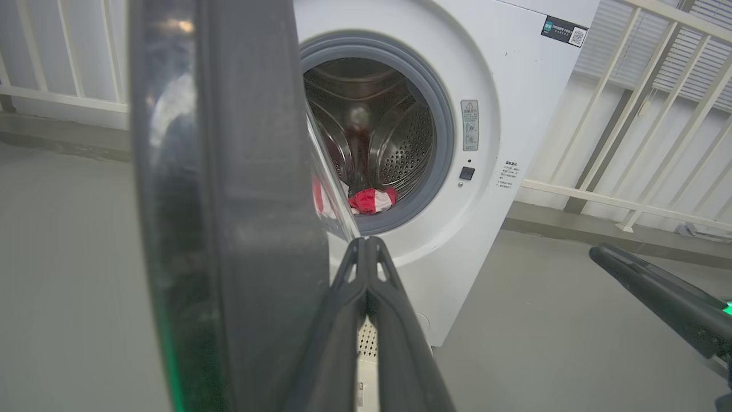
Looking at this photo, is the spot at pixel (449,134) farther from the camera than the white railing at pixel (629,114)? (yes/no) No.
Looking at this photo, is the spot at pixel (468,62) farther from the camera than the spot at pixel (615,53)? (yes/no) No.
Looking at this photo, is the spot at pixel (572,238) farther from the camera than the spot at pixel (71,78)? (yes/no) Yes.
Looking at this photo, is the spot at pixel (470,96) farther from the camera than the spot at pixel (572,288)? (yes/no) No.
